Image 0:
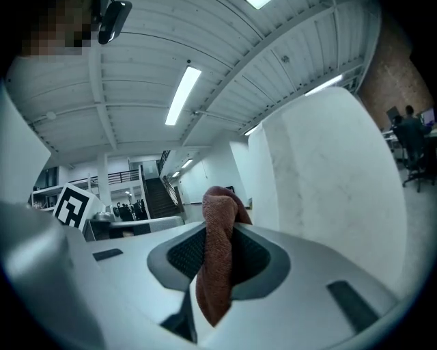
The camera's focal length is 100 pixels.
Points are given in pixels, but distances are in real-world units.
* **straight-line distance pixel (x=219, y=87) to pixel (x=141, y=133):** 2.27 m.
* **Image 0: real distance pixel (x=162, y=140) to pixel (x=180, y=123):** 0.96 m.
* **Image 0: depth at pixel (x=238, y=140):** 3.81 m.
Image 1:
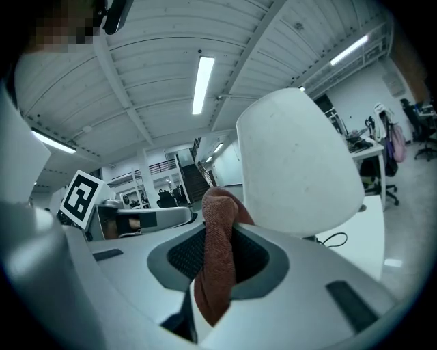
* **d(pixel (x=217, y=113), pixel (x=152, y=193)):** 2.94 m.
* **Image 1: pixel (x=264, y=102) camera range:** 0.12 m.
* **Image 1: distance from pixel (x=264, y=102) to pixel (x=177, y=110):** 2.76 m.
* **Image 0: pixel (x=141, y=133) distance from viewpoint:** 2.27 m.
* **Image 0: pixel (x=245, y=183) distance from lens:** 3.35 m.
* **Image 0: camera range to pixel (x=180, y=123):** 2.51 m.
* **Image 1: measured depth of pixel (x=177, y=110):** 2.21 m.
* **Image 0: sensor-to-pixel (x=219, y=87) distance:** 1.68 m.
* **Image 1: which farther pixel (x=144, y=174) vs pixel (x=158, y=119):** Pixel (x=144, y=174).
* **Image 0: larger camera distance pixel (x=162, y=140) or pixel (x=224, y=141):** Pixel (x=224, y=141).
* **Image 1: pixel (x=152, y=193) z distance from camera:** 2.61 m.
